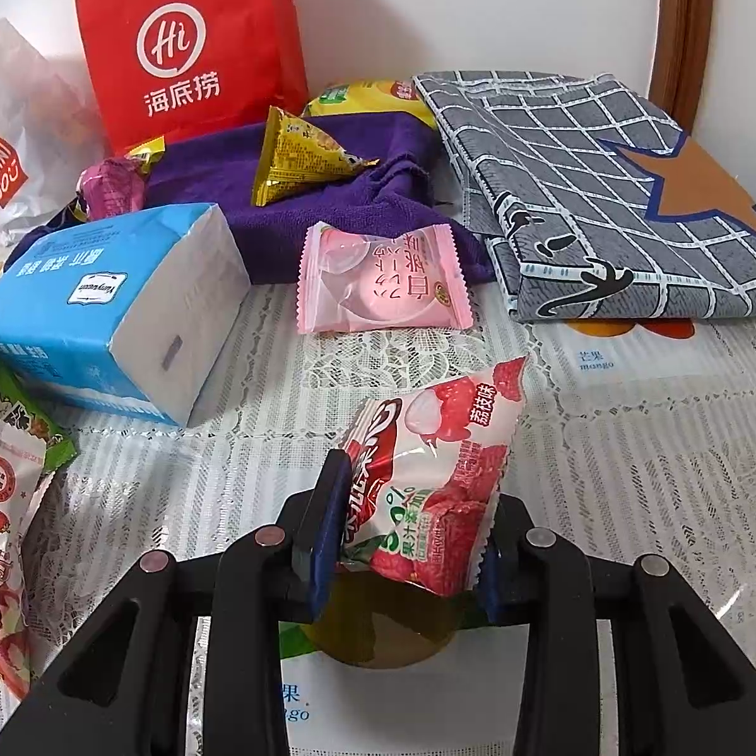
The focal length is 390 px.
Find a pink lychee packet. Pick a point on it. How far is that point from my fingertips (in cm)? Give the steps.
Where the fingertips would meet: at (404, 472), depth ≈ 12.9 cm
Pink lychee packet: at (358, 281), depth ≈ 15.9 cm
Forward = object depth - fingertip depth = 15.9 - 12.9 = 3.0 cm
Right of the fingertips ≈ -1.9 cm
Down from the fingertips ≈ -7.1 cm
Distance = sqrt(forward^2 + right^2 + down^2) = sqrt(3.0^2 + (-1.9)^2 + (-7.1)^2) = 7.9 cm
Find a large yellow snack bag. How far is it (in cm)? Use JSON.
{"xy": [365, 96], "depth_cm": 31.4}
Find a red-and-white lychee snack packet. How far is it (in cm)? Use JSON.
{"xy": [428, 452], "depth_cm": 8.7}
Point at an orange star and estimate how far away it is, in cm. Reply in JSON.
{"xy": [691, 187], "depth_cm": 21.5}
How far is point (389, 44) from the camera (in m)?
0.333
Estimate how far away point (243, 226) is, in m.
0.167
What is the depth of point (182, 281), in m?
0.126
